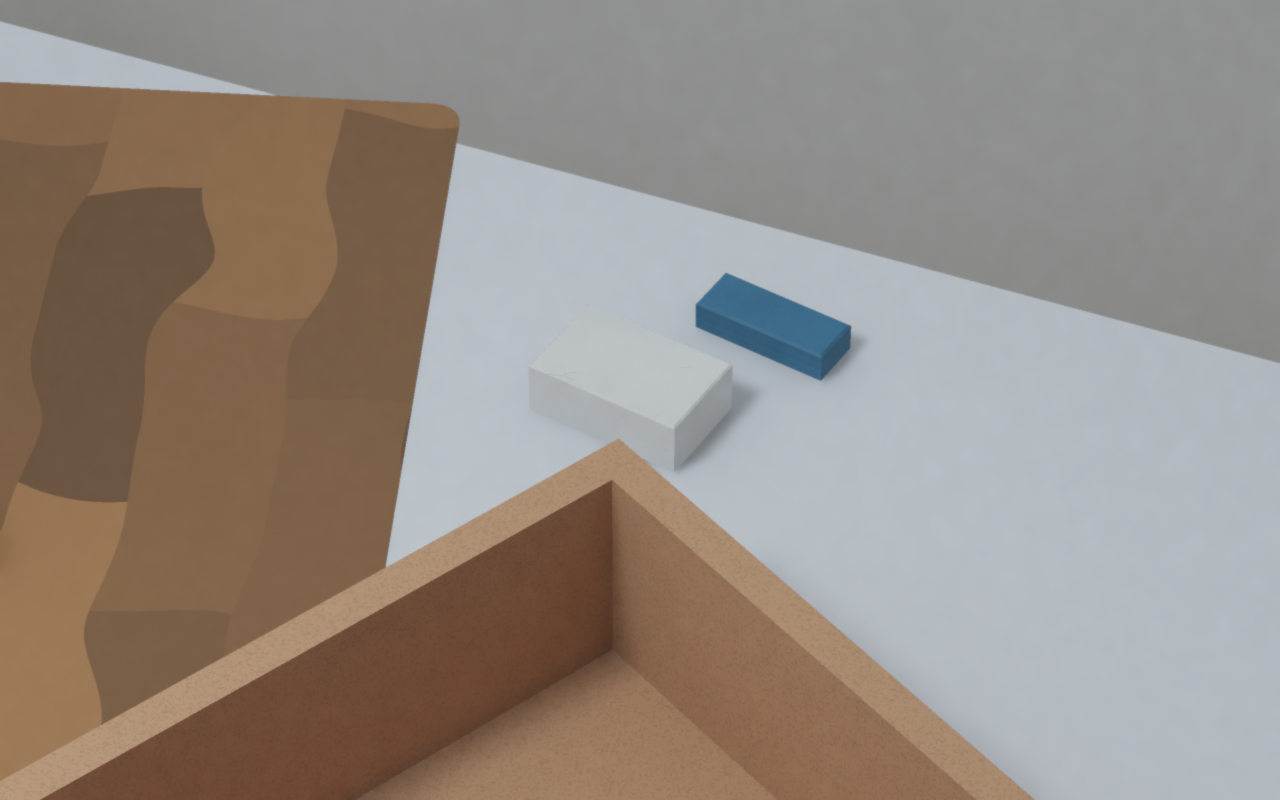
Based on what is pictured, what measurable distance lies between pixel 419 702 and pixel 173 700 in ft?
0.297

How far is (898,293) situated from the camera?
4.646 ft

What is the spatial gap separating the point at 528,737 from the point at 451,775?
2.7cm

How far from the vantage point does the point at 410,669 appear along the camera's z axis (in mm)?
1232

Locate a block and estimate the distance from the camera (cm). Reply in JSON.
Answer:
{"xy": [773, 326], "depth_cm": 138.7}

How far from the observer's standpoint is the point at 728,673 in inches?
48.78

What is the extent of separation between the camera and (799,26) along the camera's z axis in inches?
66.16

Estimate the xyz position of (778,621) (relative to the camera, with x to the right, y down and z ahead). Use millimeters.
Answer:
(39, 62, 1203)

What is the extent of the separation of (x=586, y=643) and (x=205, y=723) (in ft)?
0.476

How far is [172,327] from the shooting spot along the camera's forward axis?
1.403 meters

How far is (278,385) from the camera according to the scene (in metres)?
1.383

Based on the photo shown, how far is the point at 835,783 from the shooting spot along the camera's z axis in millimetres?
1216

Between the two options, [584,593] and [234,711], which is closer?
[234,711]

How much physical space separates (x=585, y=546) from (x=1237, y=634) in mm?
206

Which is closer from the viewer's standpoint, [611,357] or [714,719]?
[714,719]

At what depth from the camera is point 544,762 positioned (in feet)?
4.135

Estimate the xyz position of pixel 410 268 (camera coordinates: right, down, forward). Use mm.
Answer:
(-76, -44, 1424)

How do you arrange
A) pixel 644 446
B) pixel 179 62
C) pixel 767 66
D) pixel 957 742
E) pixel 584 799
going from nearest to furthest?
pixel 957 742, pixel 584 799, pixel 644 446, pixel 767 66, pixel 179 62
